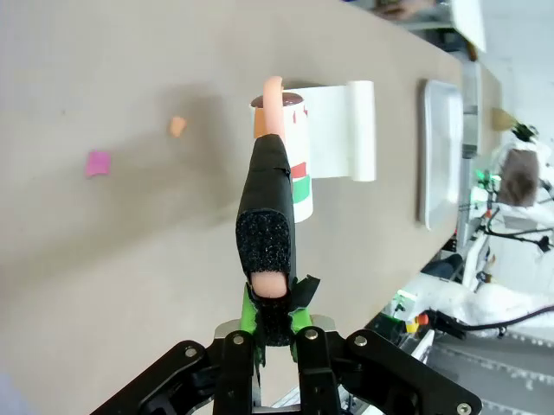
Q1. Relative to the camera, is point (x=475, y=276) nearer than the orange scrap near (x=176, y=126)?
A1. No

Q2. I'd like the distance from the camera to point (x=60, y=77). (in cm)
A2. 17.7 cm

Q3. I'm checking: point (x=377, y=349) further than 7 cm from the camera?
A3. Yes

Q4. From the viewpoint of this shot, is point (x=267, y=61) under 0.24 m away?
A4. No

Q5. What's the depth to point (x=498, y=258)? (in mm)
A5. 3144 mm

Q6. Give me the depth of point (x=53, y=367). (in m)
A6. 0.209 m

